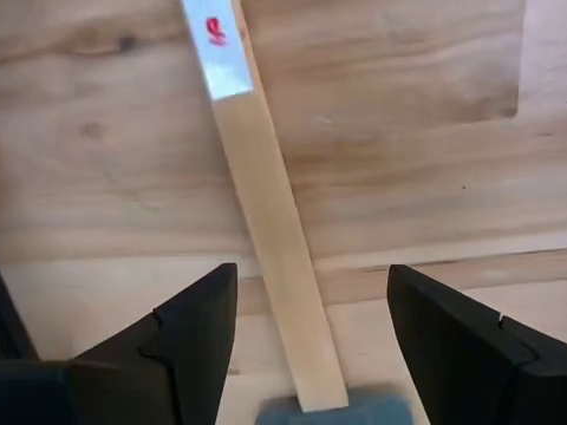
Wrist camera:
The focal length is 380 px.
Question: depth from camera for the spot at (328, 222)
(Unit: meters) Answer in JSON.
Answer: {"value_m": 0.128}

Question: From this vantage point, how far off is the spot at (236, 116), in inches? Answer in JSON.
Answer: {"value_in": 4.6}

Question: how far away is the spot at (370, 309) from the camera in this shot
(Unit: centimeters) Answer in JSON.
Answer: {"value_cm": 14.1}

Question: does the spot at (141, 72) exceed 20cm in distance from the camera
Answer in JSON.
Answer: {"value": false}

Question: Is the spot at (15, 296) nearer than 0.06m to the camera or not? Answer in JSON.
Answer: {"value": false}

